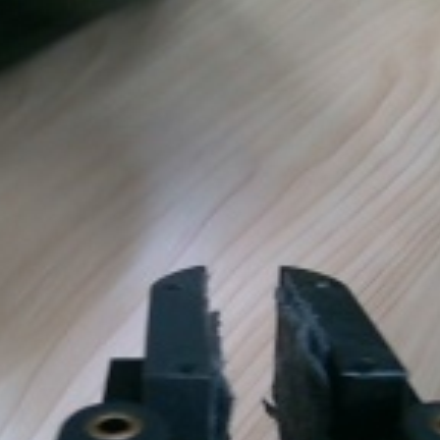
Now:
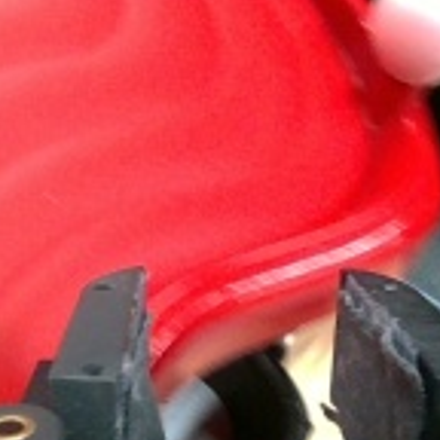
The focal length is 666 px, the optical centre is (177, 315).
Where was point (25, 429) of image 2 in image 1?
on the gripper
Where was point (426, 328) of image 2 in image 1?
on the gripper
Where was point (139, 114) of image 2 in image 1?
out of view
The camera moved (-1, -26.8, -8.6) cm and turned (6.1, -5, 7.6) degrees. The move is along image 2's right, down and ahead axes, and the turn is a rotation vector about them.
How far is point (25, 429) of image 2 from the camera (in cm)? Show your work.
In image 1: it moves with the camera, so can't triangulate
Depth by eye ≈ 7.3 cm
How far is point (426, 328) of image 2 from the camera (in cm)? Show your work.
In image 1: it moves with the camera, so can't triangulate
Depth by eye ≈ 8.9 cm
